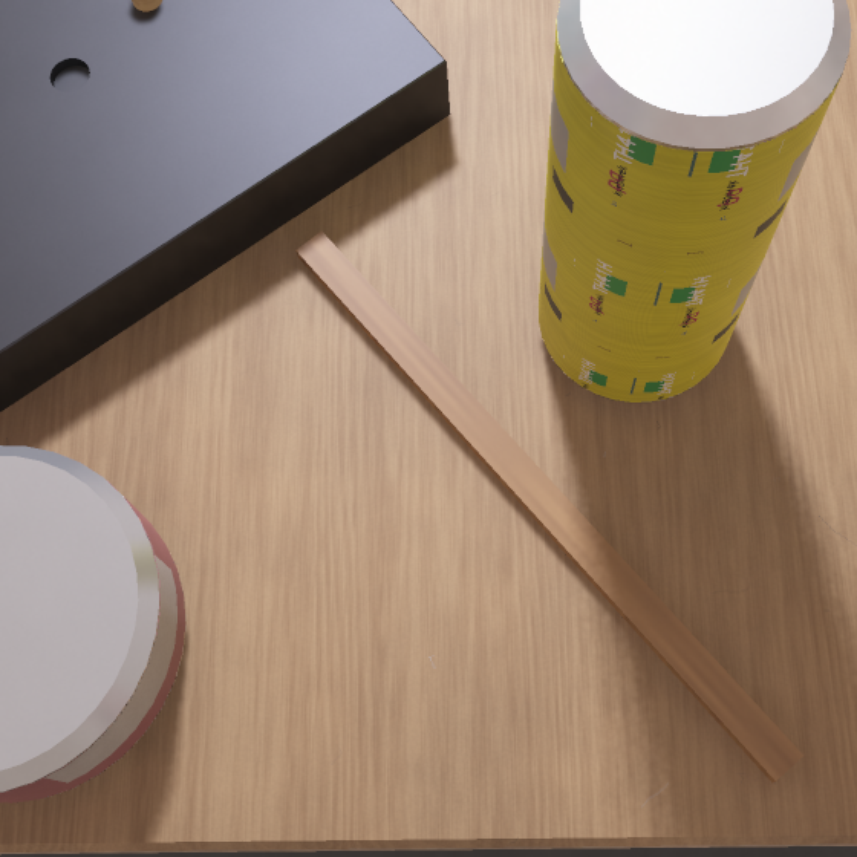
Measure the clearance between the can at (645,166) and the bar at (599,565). 0.023 m
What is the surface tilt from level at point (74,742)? 44°
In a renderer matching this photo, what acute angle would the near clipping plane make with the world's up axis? 70°
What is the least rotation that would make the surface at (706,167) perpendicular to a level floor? 0°
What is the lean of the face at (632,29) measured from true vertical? 90°
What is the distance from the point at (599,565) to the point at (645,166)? 0.126 m
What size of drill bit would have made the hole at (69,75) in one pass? 0.012 m
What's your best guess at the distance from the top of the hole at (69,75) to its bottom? 0.004 m
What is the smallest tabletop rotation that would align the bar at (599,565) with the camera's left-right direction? 50°
